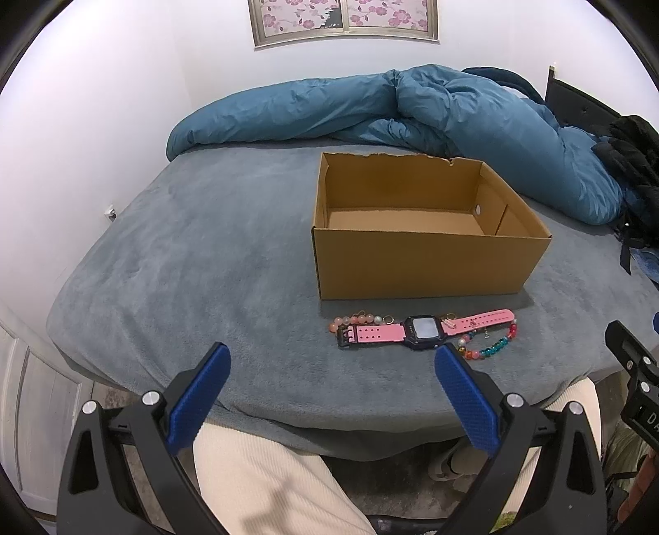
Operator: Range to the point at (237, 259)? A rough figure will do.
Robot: approx. 38 centimeters
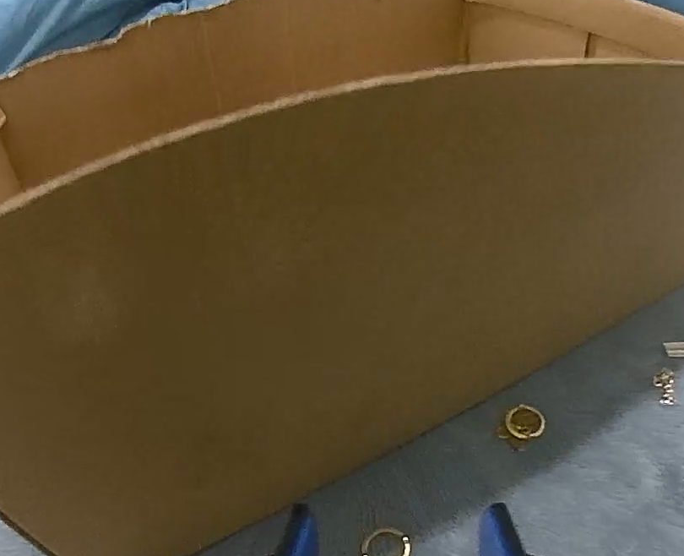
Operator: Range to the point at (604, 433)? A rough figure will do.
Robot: approx. 15 centimeters
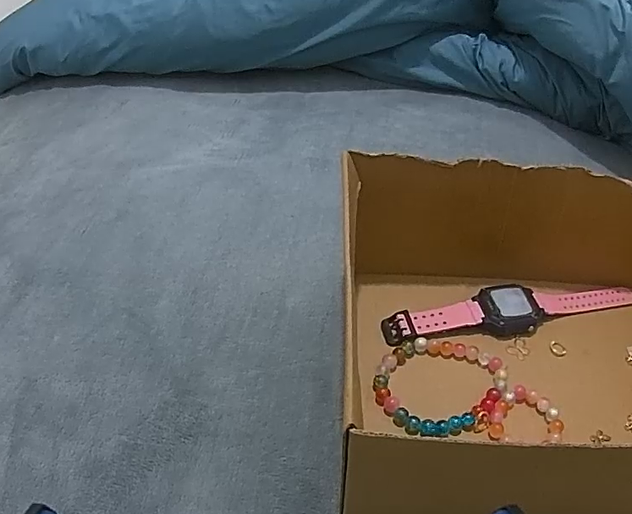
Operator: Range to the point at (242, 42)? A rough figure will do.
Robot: approx. 67 centimeters
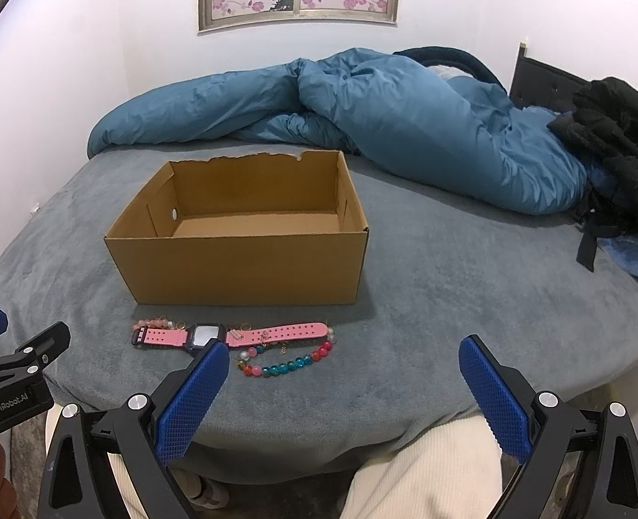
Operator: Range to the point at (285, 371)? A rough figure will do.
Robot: approx. 27 centimeters
